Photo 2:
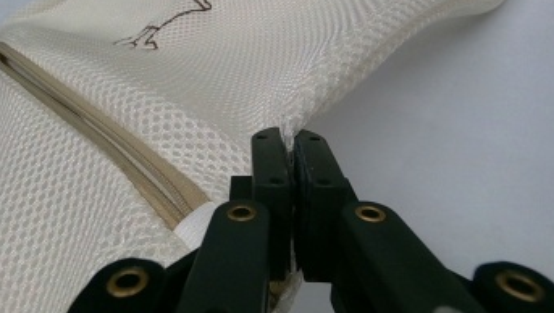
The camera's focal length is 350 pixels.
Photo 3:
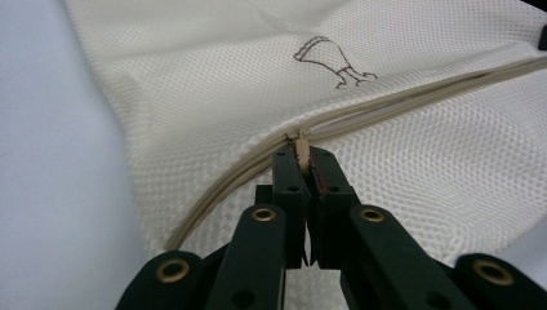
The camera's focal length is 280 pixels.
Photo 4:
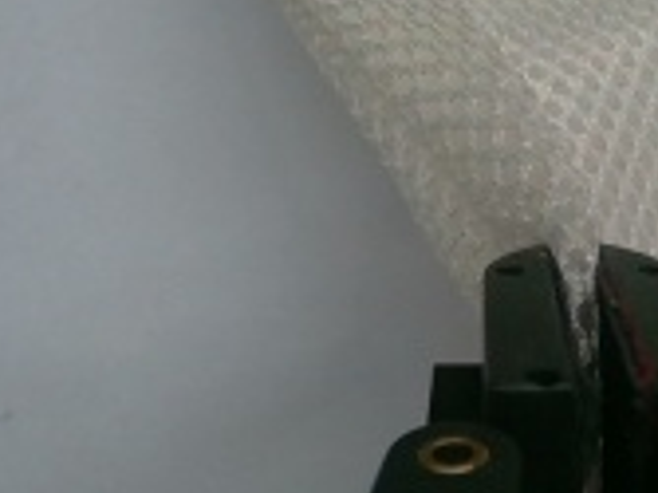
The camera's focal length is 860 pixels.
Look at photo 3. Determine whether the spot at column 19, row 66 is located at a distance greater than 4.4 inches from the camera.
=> yes
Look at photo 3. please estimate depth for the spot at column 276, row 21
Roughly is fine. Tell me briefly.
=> The depth is 11 inches.
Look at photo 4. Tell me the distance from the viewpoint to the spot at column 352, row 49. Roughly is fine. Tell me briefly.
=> Roughly 7 inches from the viewpoint.
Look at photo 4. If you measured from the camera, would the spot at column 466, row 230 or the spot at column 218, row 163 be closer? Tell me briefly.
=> Looks like the spot at column 466, row 230.
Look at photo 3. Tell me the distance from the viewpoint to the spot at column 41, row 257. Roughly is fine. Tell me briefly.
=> About 6 inches.
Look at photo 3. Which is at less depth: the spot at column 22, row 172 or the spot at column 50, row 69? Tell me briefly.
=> The spot at column 22, row 172 is closer to the camera.
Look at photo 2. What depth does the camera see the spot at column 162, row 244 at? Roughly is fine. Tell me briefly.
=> About 4 inches from the camera.
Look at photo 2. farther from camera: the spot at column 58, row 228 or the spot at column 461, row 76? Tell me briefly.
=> The spot at column 461, row 76 is deeper.
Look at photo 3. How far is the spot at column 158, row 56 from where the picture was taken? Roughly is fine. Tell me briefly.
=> That's 9 inches.
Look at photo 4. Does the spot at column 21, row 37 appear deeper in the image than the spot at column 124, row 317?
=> yes
